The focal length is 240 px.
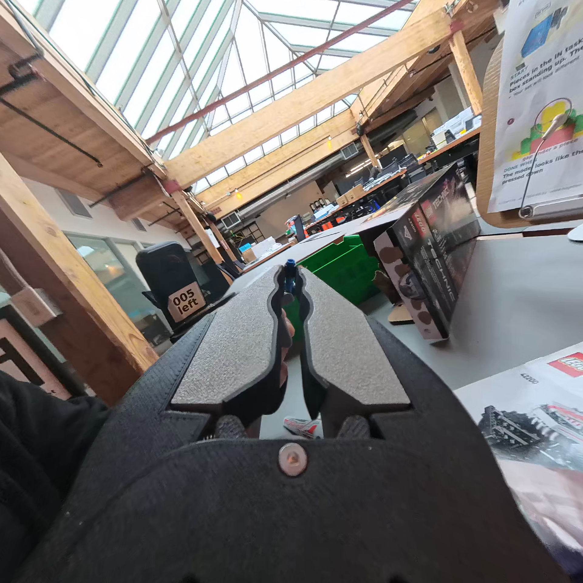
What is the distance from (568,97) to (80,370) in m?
1.282

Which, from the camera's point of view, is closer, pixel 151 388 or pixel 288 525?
pixel 288 525

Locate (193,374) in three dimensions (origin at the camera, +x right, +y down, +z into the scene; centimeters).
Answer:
(-2.9, 2.4, 7.1)

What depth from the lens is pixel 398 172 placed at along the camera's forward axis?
3074 millimetres

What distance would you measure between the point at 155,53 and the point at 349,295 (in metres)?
6.251

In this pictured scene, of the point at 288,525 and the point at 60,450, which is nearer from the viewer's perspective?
the point at 288,525

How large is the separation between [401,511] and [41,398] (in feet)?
1.478

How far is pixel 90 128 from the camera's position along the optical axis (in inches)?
130.87

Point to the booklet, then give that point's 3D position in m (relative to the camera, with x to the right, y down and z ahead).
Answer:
(520, 397), at (0.147, 0.068, 0.157)

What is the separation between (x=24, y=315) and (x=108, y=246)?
415.6 centimetres

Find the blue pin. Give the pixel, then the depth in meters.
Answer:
(288, 273), 0.129 meters

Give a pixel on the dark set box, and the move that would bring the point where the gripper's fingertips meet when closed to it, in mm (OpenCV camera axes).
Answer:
(435, 252), offset (178, -34, 149)

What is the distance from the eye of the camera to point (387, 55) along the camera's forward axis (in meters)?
4.995

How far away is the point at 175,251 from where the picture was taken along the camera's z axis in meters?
0.252

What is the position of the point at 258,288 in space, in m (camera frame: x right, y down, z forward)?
(-0.015, -0.001, 0.111)

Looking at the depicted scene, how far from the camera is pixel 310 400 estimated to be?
0.259 feet

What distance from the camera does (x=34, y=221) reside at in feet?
2.755

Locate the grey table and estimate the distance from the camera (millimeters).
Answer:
(520, 299), 262 millimeters

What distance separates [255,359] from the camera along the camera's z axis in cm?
7.6

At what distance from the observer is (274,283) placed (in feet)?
0.374

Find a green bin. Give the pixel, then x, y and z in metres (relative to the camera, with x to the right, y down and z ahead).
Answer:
[340, 268], at (0.090, -0.042, 0.444)

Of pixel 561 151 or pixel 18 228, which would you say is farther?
pixel 18 228
